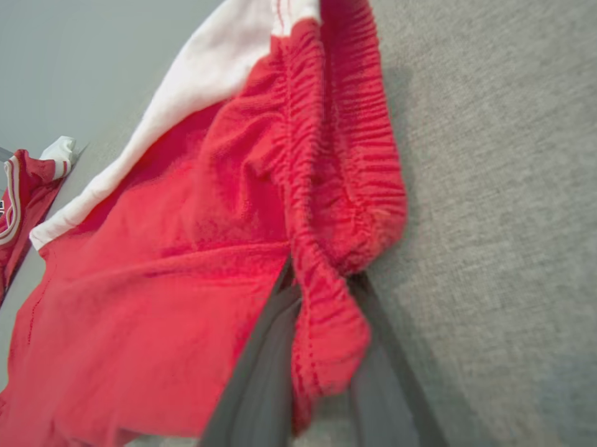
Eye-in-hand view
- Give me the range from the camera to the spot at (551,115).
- 2.9 inches.
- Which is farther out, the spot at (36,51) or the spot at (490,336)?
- Looks like the spot at (36,51).
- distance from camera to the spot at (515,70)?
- That's 3.2 inches.
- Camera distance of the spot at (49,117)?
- Roughly 27.8 inches from the viewpoint.
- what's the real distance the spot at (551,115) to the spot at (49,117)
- Around 36.4 inches.
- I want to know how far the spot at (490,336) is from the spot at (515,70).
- They're about 2.8 inches apart.
